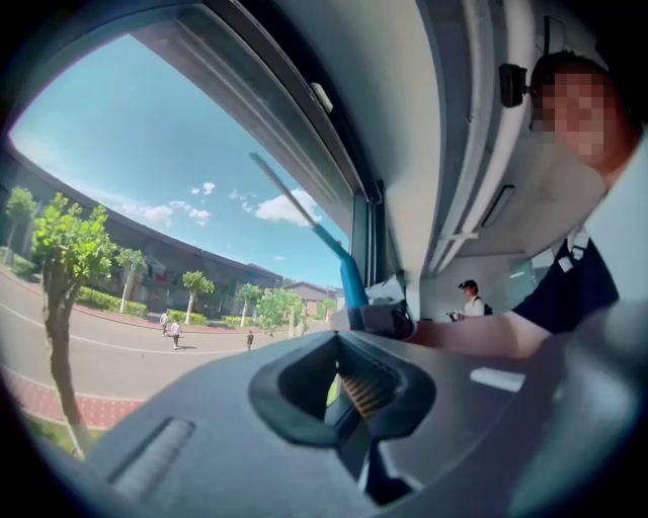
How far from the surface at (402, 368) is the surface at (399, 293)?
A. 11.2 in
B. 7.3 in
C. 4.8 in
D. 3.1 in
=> B.
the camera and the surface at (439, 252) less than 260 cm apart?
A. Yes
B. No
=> A.
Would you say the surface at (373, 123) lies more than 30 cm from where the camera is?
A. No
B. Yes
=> B.
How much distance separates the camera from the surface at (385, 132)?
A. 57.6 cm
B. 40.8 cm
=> B.
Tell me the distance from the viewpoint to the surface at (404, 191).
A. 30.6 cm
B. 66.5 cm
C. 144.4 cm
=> B.
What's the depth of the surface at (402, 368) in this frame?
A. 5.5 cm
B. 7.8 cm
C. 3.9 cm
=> A.
